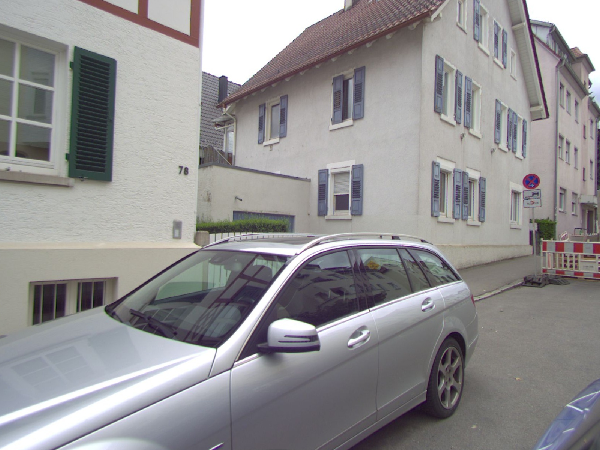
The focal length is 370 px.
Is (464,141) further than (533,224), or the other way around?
(533,224)

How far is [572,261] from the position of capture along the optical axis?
1116 cm

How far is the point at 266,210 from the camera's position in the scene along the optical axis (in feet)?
38.6

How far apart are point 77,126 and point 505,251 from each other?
1469 cm

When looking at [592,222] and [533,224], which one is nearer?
[533,224]

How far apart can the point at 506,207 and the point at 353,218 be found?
712 centimetres

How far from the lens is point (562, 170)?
21.1 metres

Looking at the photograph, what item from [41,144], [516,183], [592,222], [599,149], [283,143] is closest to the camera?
[41,144]

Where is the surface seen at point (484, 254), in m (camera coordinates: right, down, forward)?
(6.26, 0.95, 13.09)

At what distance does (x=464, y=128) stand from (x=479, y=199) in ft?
8.38

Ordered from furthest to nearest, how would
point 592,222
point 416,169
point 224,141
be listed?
point 592,222, point 224,141, point 416,169

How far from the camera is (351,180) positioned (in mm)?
11978

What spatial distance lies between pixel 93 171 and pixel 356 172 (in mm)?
8463

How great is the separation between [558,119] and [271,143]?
15.9 metres

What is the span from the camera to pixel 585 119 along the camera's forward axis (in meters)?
25.3

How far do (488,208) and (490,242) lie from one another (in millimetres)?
1182

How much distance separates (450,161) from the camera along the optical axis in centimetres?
1164

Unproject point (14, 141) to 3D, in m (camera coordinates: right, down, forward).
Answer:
(-3.35, -0.94, 4.18)

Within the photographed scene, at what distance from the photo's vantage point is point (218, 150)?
1767cm

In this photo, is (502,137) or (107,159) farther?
(502,137)

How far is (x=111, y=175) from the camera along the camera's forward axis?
4702 millimetres

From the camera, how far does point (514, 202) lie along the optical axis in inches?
619

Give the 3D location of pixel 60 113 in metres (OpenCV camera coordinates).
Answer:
(-3.01, -1.35, 4.49)
